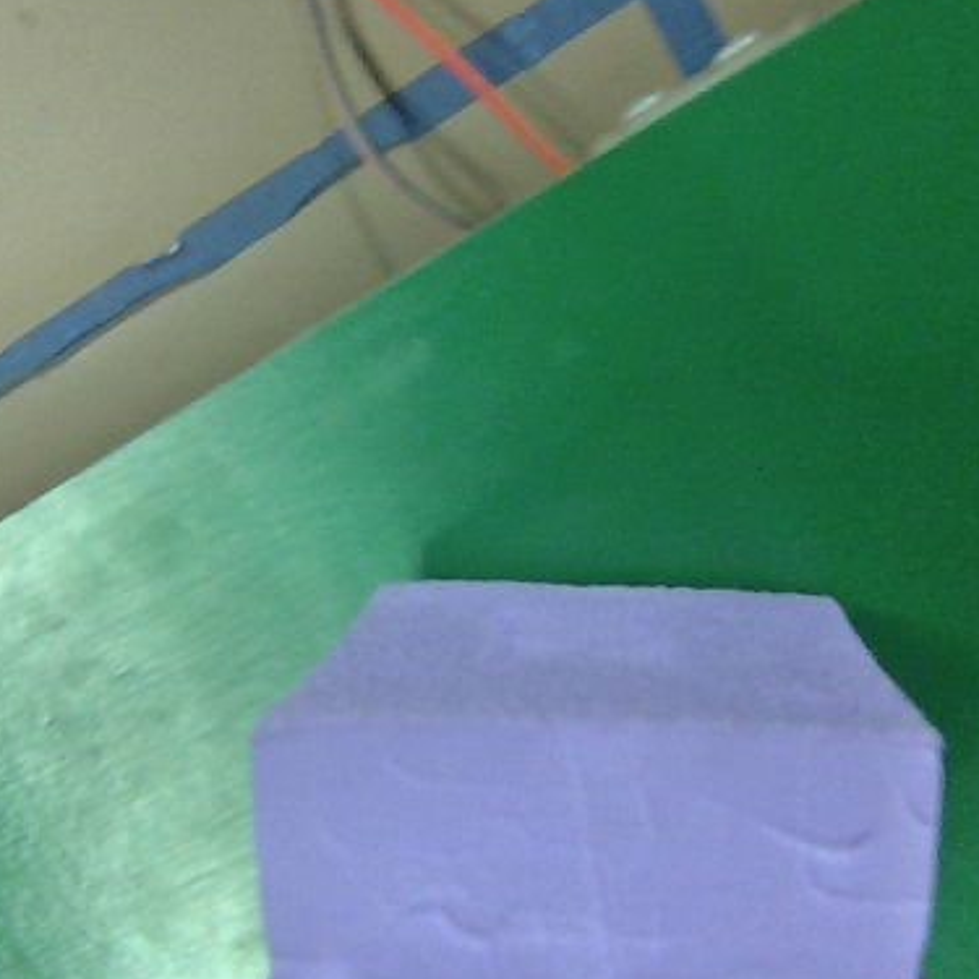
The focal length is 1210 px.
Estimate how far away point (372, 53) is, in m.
0.233
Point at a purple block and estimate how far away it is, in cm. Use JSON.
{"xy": [596, 841], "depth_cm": 11.6}
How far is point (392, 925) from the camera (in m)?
0.117
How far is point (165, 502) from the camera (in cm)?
17.7
